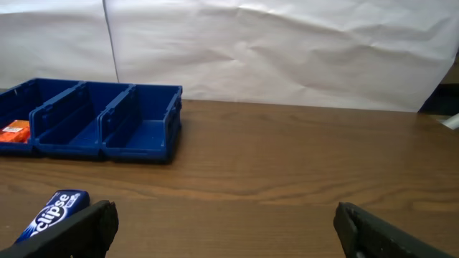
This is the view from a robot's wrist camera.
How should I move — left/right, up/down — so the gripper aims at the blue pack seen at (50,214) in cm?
19.7 cm to the left and 12.8 cm down
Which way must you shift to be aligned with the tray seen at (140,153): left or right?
Left
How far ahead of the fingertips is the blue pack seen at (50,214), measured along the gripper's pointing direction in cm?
10.5 cm
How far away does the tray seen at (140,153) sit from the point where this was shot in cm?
35.5 cm
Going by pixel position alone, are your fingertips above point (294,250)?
Yes
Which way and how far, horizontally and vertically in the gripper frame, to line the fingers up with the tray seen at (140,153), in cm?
13.8 cm to the left and 12.4 cm down
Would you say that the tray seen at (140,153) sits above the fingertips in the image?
Yes
